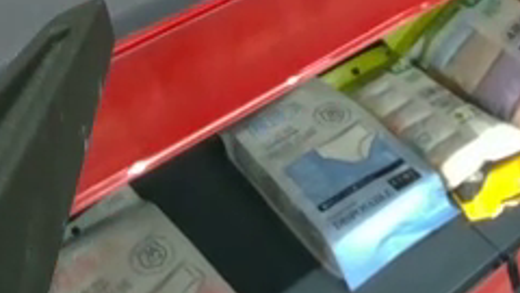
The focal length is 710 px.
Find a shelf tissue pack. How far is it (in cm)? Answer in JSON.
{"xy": [347, 185], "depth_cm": 62.9}
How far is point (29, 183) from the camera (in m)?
0.092
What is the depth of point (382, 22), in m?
0.272
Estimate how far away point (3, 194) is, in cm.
8.4
